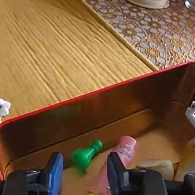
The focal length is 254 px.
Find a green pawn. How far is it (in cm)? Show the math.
Position in the image: (85, 154)
Edge pixels: (75, 166), (92, 142)
Apparent size = √((92 − 75)² + (166 − 142)²) = 29 px
Actual size ≈ 2.4 cm
Depth = focal length × actual size ÷ apparent size = 254 × 2.4 ÷ 29 = 21.0 cm
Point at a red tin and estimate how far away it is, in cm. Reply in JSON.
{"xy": [33, 114], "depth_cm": 15.4}
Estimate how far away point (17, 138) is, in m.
0.165
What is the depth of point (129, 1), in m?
0.386
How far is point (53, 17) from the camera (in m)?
0.336
